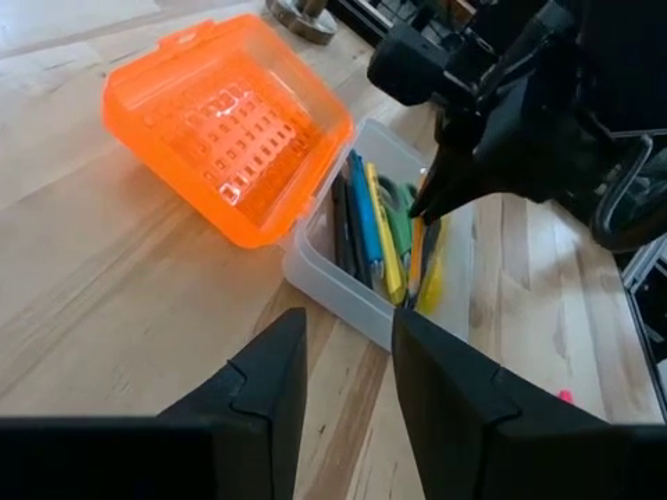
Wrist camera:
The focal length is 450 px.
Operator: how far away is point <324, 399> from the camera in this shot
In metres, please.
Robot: 0.256 m
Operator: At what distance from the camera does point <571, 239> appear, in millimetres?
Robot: 663 mm
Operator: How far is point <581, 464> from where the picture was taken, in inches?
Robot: 1.7 in
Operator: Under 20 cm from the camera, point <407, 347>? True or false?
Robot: true
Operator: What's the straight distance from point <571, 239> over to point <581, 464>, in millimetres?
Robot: 699 mm
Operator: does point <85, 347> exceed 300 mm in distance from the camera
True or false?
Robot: false
